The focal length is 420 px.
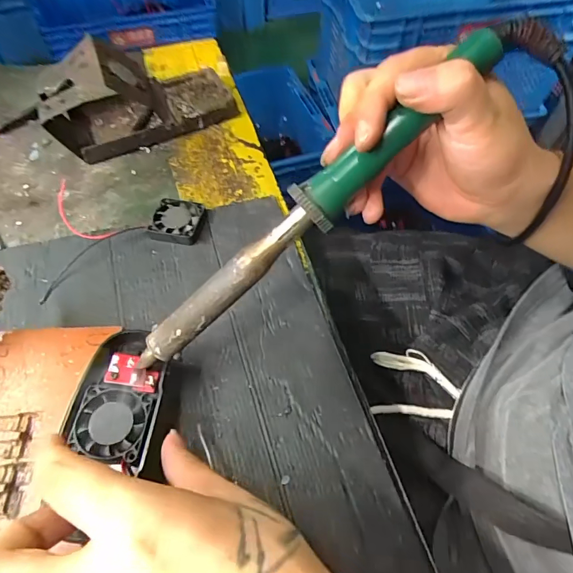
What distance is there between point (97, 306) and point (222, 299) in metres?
0.14

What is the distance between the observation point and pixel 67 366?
27.3 centimetres

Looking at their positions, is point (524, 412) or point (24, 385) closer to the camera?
point (24, 385)

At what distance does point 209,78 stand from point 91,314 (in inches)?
11.18

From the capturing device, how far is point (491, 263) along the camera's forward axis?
0.40m

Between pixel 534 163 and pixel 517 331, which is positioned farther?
pixel 517 331

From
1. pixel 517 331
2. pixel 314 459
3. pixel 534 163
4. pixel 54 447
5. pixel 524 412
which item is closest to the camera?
pixel 54 447

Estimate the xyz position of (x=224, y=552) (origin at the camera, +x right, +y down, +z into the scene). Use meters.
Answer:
(-0.023, 0.097, 0.152)

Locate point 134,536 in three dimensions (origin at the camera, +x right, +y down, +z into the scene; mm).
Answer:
(-54, 90, 149)

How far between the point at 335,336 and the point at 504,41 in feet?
0.67

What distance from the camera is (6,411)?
25.9 cm

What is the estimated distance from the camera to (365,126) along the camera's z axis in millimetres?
202

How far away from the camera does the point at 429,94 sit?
19.6 cm

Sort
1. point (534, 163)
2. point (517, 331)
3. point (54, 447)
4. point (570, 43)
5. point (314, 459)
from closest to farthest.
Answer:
1. point (54, 447)
2. point (534, 163)
3. point (314, 459)
4. point (517, 331)
5. point (570, 43)

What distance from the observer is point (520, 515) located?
26.8 cm

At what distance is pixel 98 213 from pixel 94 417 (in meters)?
0.20

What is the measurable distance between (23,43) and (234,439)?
1.59 metres

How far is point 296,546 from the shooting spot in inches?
6.56

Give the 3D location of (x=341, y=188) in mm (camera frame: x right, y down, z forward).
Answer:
(29, -52, 223)

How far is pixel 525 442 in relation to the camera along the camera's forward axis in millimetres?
295

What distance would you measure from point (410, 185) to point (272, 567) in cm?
22.6

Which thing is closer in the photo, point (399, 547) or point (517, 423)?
point (399, 547)

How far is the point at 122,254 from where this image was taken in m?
0.34
